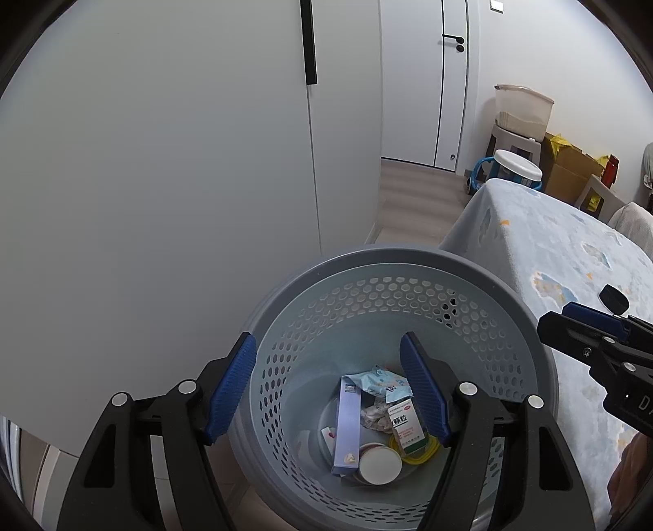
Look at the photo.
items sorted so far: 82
Give the depth of the grey perforated bin located at (482,311) relative to the camera. Answer in metres. -> about 0.223 meters
What's the distance to the spot at (466,321) from the camera position? Answer in metres. -> about 0.245 meters
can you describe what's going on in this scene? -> a black gripper with blue pads is held over a round grey basket with holes in its sides, which has a few small boxes, wrappers and other bits in the bottom. there's a tall white cabinet on the left and a table with a pale patterned cloth on the right. a white door and some stacked household stuff are in the background.
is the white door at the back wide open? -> no, it's shut.
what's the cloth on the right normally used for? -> covering a table
How far is it from the grey perforated bin located at (482,311) over to the spot at (467,366)? Answer in metres. -> about 0.078 meters
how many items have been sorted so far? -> 82 items
